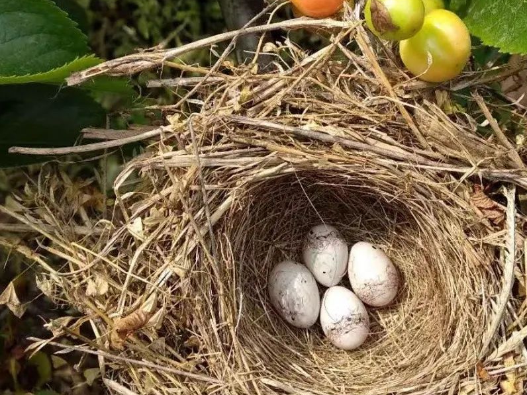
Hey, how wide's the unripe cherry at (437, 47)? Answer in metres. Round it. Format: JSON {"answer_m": 0.02}
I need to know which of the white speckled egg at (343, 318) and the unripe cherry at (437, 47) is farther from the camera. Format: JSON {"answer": "white speckled egg"}
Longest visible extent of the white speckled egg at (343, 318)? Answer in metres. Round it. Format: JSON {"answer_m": 0.02}
